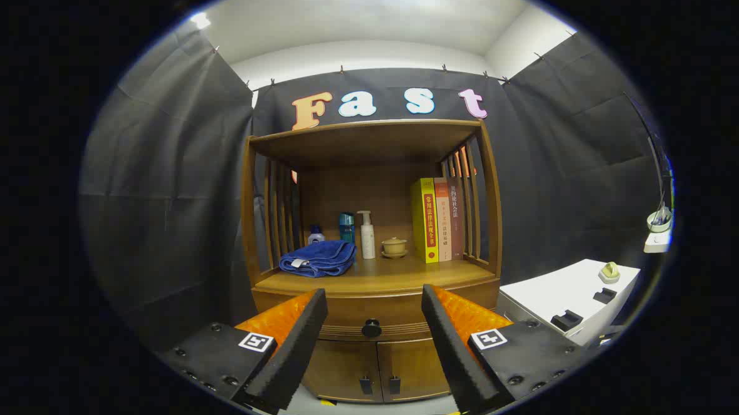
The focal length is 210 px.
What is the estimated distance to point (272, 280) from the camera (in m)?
0.465

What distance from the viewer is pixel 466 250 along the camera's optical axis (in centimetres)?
55.5

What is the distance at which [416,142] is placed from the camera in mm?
542

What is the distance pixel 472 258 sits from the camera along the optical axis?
1.665ft

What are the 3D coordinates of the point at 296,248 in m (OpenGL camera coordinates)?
(-0.267, -0.171, -0.699)

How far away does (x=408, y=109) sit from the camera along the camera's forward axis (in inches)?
45.85

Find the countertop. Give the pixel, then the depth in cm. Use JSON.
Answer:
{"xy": [376, 279], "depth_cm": 47.1}

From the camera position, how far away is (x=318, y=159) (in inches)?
25.83

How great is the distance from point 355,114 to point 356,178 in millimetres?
695

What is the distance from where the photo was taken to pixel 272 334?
0.075 meters

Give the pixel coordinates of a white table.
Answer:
(570,295)

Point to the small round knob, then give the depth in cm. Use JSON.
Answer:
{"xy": [371, 328], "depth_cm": 33.5}

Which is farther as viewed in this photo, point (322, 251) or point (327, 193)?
point (327, 193)

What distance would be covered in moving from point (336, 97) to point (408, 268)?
133.8cm

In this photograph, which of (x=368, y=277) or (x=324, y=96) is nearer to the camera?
(x=368, y=277)

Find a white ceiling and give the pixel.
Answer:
[357,19]

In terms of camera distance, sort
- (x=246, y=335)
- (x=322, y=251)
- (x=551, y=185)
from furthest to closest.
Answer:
(x=551, y=185) → (x=322, y=251) → (x=246, y=335)

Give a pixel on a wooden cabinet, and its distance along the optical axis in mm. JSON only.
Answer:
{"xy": [370, 226], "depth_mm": 716}

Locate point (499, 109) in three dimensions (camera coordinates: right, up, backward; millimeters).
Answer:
(951, 832, -1118)

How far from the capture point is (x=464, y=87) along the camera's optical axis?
1168 mm

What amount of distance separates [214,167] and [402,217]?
3.358 ft

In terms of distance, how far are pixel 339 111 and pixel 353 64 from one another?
680 mm
